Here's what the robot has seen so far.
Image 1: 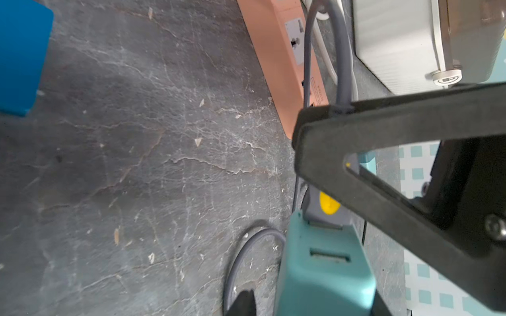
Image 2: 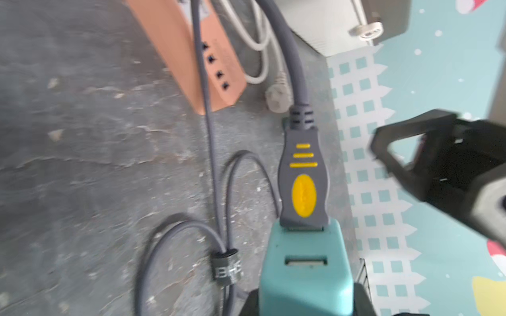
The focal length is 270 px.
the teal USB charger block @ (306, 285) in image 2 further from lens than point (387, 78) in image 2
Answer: No
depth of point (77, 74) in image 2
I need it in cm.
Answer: I'd estimate 16.1 cm.
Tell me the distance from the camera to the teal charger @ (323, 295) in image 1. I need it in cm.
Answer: 6.8 cm from the camera.
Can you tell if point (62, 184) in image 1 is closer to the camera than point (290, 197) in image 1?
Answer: Yes
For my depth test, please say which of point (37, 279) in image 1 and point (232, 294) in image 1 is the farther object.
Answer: That would be point (232, 294) in image 1.
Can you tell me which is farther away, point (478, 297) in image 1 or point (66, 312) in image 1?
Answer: Point (66, 312) in image 1.
